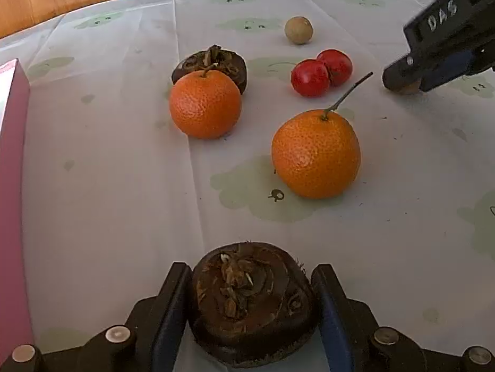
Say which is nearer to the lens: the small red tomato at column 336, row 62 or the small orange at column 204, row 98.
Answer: The small orange
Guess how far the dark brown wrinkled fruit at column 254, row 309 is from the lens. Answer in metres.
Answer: 0.095 m
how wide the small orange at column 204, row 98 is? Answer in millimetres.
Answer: 39 mm
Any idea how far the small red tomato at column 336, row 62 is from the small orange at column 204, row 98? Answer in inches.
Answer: 4.3 in
